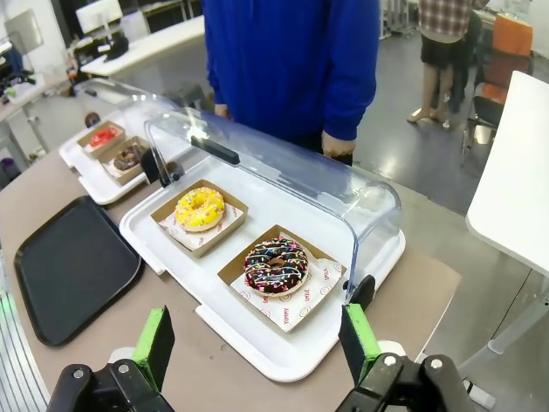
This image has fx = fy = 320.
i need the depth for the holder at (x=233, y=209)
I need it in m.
0.574 m
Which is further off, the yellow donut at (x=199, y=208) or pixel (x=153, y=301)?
The yellow donut at (x=199, y=208)
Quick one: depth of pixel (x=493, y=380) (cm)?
90.2 cm
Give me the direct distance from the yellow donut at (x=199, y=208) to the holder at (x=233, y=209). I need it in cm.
6.3 cm
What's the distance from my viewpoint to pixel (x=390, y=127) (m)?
2.456 m
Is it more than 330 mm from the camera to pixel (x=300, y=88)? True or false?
True
